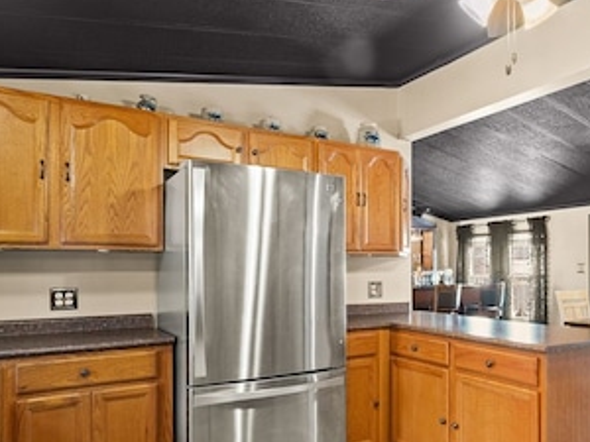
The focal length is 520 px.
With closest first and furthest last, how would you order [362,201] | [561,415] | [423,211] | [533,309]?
[561,415]
[362,201]
[533,309]
[423,211]

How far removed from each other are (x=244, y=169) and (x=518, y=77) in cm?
168

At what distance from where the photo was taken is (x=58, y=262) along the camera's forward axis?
3052 mm

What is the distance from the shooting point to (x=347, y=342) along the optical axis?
9.84ft

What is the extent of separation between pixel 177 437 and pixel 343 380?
0.86m

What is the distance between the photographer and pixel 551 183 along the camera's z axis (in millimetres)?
5980

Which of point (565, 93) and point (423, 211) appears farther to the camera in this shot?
point (423, 211)

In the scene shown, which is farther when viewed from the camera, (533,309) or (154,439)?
(533,309)

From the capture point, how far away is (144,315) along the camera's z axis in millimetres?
3166

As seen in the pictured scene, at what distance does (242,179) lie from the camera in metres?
2.63

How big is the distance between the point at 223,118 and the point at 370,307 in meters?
1.61

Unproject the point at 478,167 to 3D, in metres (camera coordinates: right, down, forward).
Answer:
(2.30, -0.65, 6.14)

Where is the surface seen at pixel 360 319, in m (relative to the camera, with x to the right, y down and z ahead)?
(0.48, 0.70, 3.56)

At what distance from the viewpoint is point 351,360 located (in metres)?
3.03

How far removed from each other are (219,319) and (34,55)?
1.68m

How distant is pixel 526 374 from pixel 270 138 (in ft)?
6.58

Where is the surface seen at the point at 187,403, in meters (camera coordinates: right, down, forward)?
(-0.47, 0.86, 2.49)

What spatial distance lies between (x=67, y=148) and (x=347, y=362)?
1.81m

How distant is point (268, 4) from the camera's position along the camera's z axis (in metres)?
2.66

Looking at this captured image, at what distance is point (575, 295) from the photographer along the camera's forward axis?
4361 millimetres

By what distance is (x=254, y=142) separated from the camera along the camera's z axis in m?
3.23

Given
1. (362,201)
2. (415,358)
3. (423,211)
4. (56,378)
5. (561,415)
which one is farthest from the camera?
(423,211)

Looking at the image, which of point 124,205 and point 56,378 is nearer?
point 56,378
